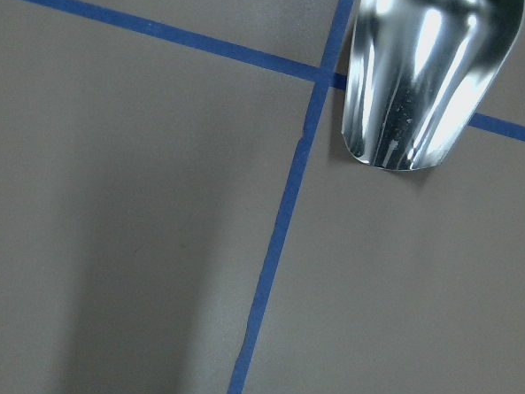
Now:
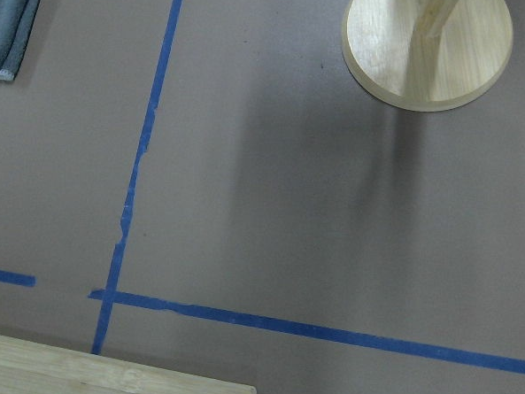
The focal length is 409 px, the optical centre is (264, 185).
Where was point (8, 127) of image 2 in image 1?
out of view
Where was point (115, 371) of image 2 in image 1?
out of view
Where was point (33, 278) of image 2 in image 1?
out of view
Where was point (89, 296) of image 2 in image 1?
out of view
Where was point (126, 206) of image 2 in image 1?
out of view
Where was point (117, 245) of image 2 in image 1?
out of view
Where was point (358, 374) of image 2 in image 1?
[52, 42]
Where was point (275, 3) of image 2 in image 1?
out of view
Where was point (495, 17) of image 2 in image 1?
out of view
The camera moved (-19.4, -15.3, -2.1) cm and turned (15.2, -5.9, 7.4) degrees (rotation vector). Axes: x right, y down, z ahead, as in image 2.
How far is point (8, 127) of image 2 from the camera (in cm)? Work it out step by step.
In image 1: out of view, so can't triangulate
Estimated depth ≈ 40.4 cm
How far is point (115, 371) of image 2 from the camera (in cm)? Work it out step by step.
In image 1: out of view, so can't triangulate
Estimated depth ≈ 32.9 cm
